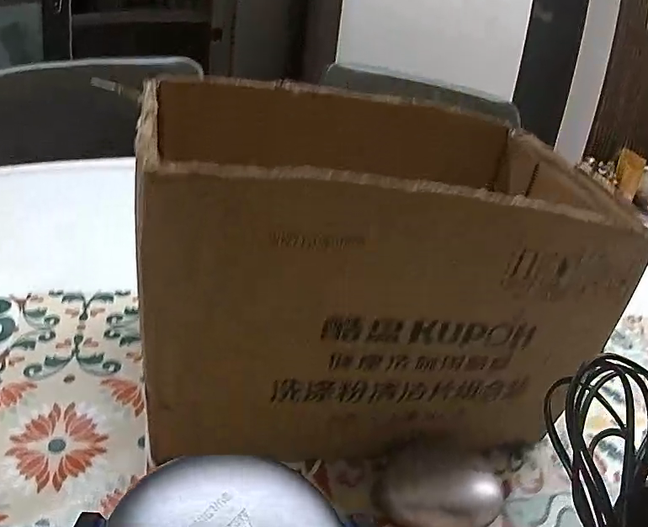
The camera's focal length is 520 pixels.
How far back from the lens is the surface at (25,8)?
116.0 centimeters
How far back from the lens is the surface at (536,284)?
20.8 centimeters
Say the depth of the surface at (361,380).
21.6 centimeters
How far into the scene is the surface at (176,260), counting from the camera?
16.6 centimeters
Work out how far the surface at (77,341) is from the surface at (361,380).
18.4 centimeters
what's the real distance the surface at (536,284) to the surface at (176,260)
14.5 centimeters
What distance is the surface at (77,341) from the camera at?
29.2 centimeters
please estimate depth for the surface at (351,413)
22.8 centimeters
